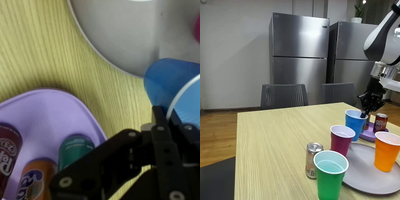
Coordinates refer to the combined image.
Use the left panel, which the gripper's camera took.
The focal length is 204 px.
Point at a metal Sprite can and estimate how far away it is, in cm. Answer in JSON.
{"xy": [74, 150], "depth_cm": 29.3}
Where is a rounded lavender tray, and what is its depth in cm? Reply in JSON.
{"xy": [55, 108], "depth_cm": 29.4}
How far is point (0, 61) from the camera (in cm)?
25.5
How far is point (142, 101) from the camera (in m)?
0.329
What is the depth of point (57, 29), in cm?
25.4
